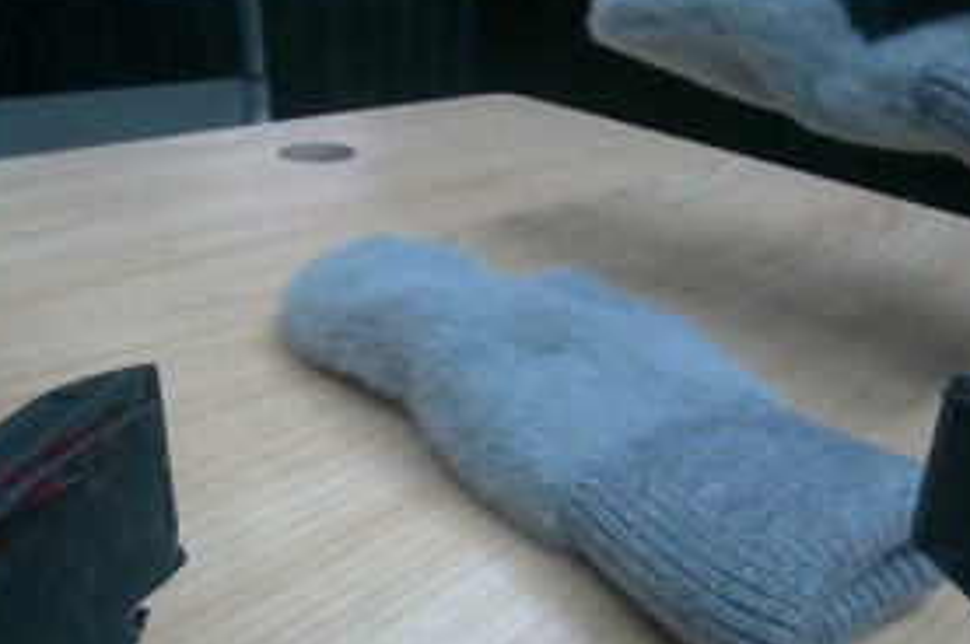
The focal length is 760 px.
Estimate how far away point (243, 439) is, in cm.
22.5
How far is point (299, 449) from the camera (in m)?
0.223
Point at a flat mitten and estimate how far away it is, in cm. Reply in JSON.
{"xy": [607, 439], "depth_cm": 19.0}
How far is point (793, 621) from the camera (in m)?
0.138
